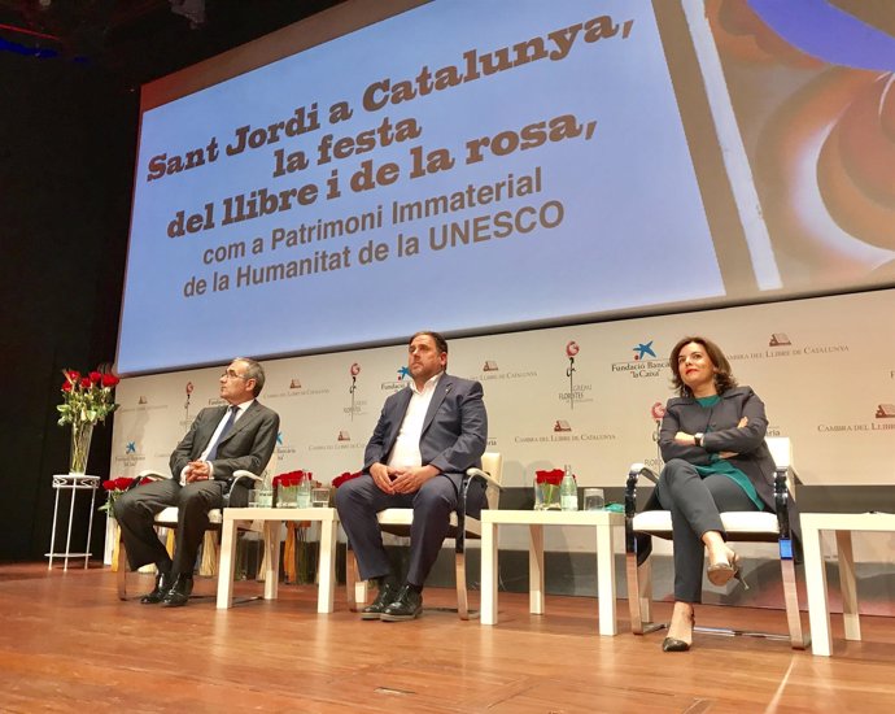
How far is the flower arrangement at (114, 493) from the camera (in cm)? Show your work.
Endpoints: (133, 477), (106, 513)
Actual size ≈ 24.8 cm
Size in the image = √((133 - 106)² + (513 - 477)²) = 45 px
Focal length ≈ 810 px
Distance from the camera = focal length × actual size / size in the image = 810 × 24.8 / 45 = 446.4 cm
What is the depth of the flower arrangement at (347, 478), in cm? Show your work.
Endpoints: (332, 486), (361, 470)
Actual size ≈ 16.8 cm
Size in the image = √((361 - 332)² + (486 - 470)²) = 33 px
Distance from the camera = focal length × actual size / size in the image = 810 × 16.8 / 33 = 412.4 cm
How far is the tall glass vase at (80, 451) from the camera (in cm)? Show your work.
Endpoints: (84, 422), (75, 474)
Actual size ≈ 36.4 cm
Size in the image = √((84 - 75)² + (474 - 422)²) = 53 px
Distance from the camera = focal length × actual size / size in the image = 810 × 36.4 / 53 = 556.3 cm
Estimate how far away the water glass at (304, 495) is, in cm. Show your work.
Endpoints: (304, 479), (304, 508)
Actual size ≈ 12.6 cm
Size in the image = 508 - 479 = 29 px
Distance from the camera = focal length × actual size / size in the image = 810 × 12.6 / 29 = 351.9 cm
